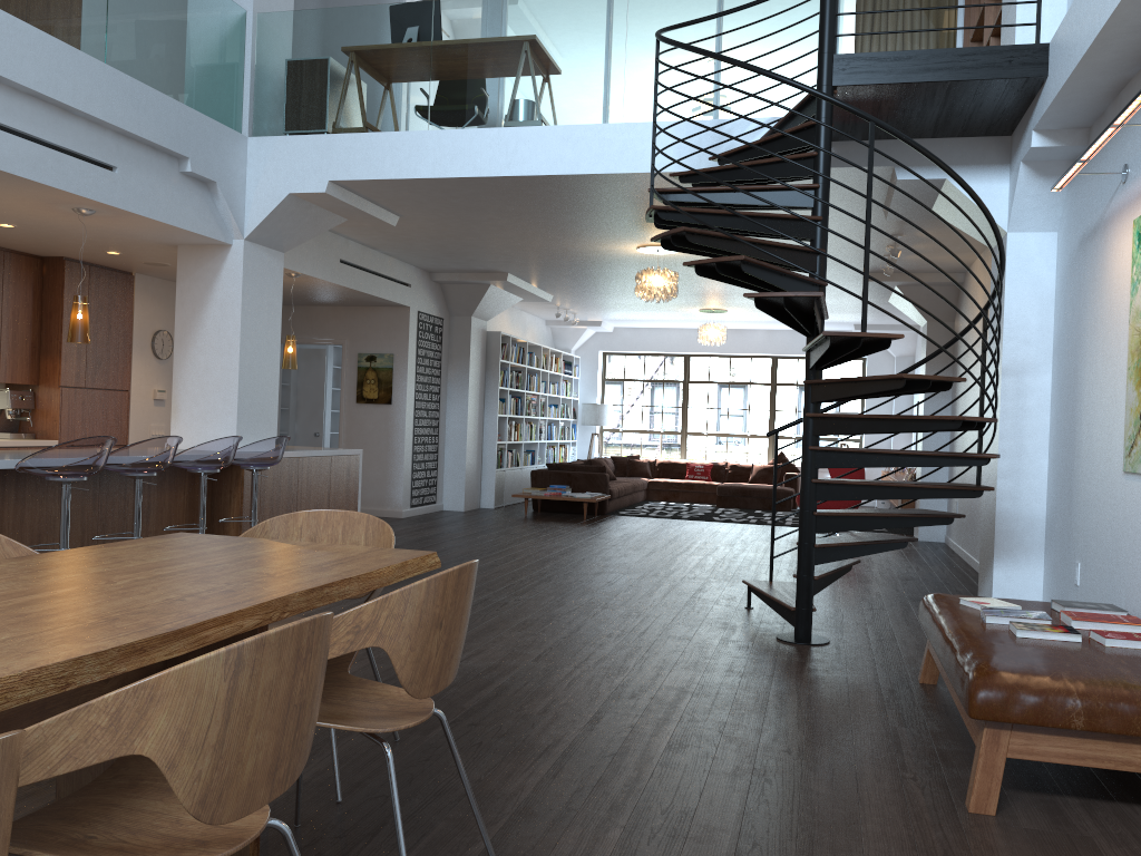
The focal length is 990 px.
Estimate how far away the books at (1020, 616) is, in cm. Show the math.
Edges: (980, 615), (1049, 615)
Physical size ≈ 28.1 cm
Size in the image = 1049 - 980 = 69 px
Depth = focal length × physical size / size in the image = 990 × 28.1 / 69 = 403.2 cm
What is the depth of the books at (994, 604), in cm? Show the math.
Edges: (959, 603), (1016, 603)
Physical size ≈ 24.8 cm
Size in the image = 1016 - 959 = 57 px
Depth = focal length × physical size / size in the image = 990 × 24.8 / 57 = 430.7 cm
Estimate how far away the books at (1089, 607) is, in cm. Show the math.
Edges: (1051, 608), (1125, 609)
Physical size ≈ 32.0 cm
Size in the image = √((1125 - 1051)² + (609 - 608)²) = 74 px
Depth = focal length × physical size / size in the image = 990 × 32.0 / 74 = 428.1 cm
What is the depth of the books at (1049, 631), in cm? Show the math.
Edges: (1008, 628), (1080, 634)
Physical size ≈ 27.4 cm
Size in the image = √((1080 - 1008)² + (634 - 628)²) = 72 px
Depth = focal length × physical size / size in the image = 990 × 27.4 / 72 = 376.8 cm
